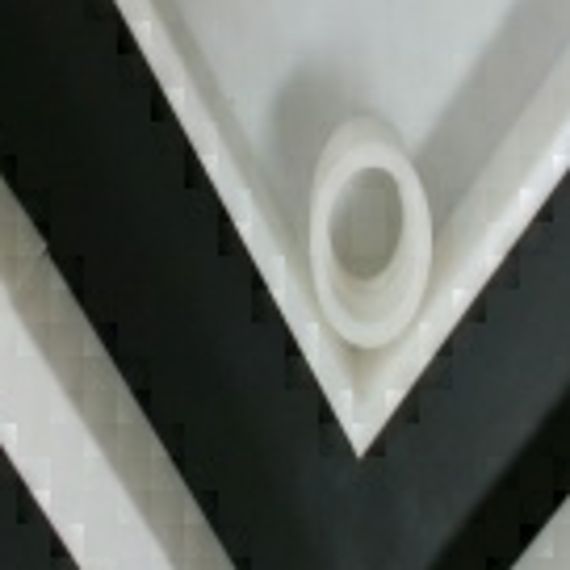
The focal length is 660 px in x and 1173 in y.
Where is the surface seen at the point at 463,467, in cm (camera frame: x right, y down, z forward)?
(6.0, 3.5, 22.3)

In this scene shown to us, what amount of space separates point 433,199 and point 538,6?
1.71 inches

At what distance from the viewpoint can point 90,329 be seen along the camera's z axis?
0.215 meters

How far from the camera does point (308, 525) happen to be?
228mm

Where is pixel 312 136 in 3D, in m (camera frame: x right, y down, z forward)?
(0.008, -0.026, 0.205)

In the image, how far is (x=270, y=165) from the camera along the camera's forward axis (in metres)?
0.207

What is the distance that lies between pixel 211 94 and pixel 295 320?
4.4cm

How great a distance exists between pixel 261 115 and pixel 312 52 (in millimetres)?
19

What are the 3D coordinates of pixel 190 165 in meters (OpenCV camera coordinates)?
(-0.029, -0.021, 0.207)

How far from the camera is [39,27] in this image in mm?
201

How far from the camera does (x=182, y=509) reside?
0.218 metres

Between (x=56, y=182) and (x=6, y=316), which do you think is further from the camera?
(x=56, y=182)

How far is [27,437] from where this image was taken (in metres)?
0.194

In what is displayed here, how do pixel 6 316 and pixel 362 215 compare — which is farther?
pixel 362 215

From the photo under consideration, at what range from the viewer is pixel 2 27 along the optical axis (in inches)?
7.90

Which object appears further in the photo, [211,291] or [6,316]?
[211,291]

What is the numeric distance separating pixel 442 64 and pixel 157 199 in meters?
0.091

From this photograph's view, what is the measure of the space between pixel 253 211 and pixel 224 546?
80 mm

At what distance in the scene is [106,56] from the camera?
20.2 cm

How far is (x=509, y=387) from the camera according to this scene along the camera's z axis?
0.218m

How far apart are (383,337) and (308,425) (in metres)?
0.047
